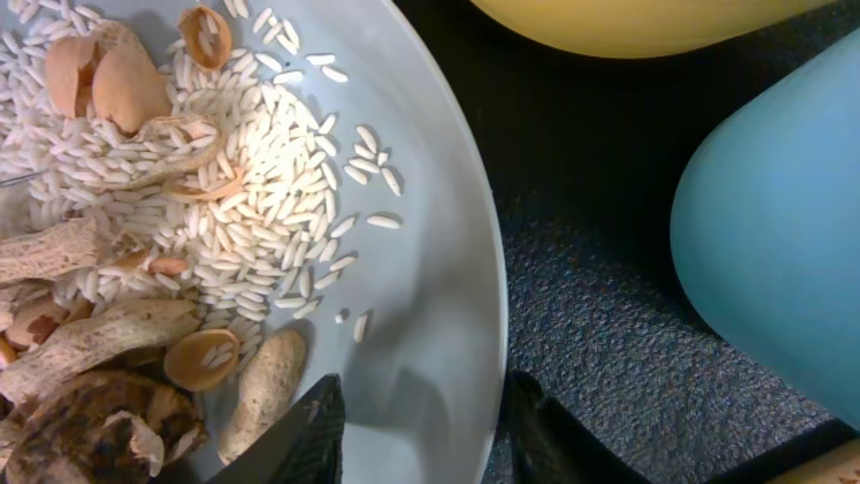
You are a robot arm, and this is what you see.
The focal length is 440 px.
After mirroring the image left-to-right, on which side of the gripper, right or left, would the blue cup located at (x=780, y=242) sit?
Options: left | right
Answer: left
After a vertical flip (top swapped with bottom), which half of the image would the blue cup located at (x=780, y=242) be in, left or right?
Options: right | left
Answer: right
